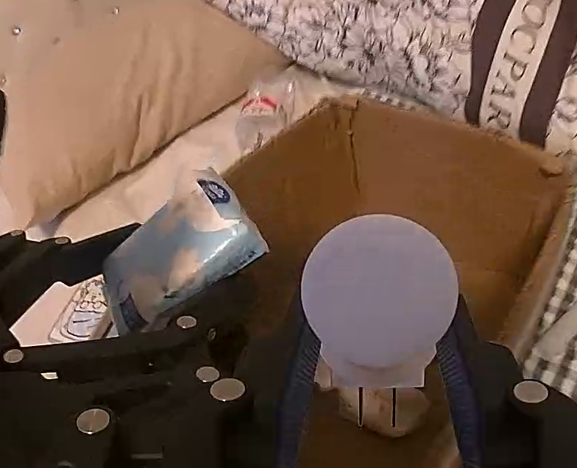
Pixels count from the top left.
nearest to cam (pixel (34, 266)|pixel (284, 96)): Pixel (34, 266)
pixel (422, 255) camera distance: 106 millimetres
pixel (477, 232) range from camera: 370 millimetres
